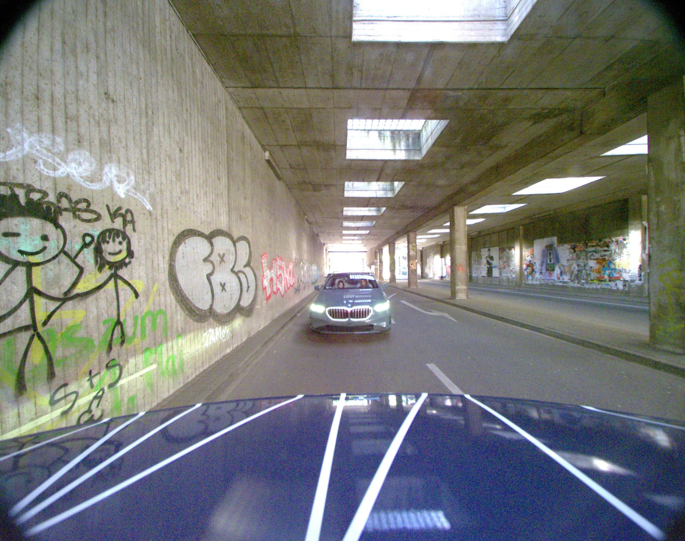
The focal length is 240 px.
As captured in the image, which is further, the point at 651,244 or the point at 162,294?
the point at 651,244

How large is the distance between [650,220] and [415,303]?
8.14m

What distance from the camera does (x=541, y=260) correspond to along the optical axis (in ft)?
52.6

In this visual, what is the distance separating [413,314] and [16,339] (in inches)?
336

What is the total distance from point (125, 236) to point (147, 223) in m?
0.35

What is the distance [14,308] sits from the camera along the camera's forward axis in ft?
5.18

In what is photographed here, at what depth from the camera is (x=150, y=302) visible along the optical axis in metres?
2.68

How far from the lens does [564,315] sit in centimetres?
784

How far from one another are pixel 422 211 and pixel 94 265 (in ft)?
43.8

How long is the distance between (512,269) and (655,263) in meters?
17.3

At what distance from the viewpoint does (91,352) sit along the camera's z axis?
2.03 metres

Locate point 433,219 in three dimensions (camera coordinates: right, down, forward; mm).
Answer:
(4783, -2885, 12856)

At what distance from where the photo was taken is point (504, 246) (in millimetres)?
19714

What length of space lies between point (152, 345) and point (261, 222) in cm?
439

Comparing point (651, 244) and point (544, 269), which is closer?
point (651, 244)

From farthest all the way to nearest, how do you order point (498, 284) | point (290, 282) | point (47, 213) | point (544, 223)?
point (498, 284)
point (544, 223)
point (290, 282)
point (47, 213)

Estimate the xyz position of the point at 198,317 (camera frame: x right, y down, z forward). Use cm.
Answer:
(-215, 65, 357)

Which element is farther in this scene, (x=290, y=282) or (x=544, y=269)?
(x=544, y=269)

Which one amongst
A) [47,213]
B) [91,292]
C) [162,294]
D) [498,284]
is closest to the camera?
[47,213]

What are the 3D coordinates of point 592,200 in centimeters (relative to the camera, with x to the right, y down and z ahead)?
(1290, -375, 1247)

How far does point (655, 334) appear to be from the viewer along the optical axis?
3.80m

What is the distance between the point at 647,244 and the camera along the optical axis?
3.88m

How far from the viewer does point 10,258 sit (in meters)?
1.56
